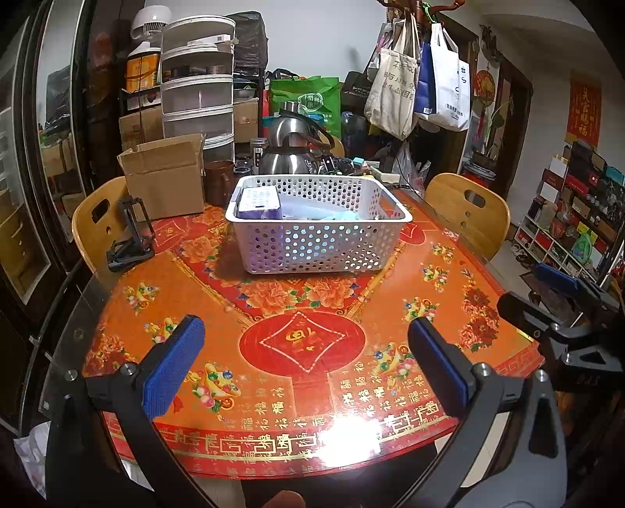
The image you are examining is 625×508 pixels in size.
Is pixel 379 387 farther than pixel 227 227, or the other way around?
pixel 227 227

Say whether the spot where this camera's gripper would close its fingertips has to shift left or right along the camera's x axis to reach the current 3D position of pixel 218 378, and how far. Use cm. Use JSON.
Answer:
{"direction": "left", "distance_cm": 11.2}

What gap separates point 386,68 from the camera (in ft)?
2.502

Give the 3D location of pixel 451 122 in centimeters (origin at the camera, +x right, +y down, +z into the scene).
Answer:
(62.2, -53.1, 78.7)

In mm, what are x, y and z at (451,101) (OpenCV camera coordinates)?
(605, -602, 724)

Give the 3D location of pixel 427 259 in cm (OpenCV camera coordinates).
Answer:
(27.3, 2.9, 48.9)

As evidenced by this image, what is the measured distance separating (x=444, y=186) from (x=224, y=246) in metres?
0.851

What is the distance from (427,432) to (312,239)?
1.063ft

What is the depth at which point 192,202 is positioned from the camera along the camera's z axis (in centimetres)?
57.4

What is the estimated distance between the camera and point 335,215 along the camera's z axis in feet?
1.437

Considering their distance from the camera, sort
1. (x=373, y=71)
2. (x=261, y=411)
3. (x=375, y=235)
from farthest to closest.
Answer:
(x=373, y=71) → (x=375, y=235) → (x=261, y=411)

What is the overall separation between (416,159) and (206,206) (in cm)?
95.0

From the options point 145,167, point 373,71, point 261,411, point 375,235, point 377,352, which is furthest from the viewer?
point 373,71

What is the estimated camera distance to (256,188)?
0.415 meters

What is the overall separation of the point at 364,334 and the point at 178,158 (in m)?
0.545

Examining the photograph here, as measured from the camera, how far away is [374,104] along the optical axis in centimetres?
88.0

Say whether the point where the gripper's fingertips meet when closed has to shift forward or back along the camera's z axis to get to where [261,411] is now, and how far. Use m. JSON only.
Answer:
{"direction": "forward", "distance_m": 0.101}

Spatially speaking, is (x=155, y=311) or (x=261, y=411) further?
(x=155, y=311)

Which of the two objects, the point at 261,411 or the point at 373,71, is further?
the point at 373,71

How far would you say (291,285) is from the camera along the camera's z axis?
0.410 m

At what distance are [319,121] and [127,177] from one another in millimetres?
950

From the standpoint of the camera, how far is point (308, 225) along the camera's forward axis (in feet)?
1.145

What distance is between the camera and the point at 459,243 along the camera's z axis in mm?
556

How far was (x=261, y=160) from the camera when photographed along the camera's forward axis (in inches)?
24.92

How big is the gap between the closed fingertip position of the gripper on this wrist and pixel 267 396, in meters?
0.195

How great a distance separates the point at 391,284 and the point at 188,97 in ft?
2.313

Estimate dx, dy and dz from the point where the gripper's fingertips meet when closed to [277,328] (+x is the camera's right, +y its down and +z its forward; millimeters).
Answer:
(-41, 84, 206)
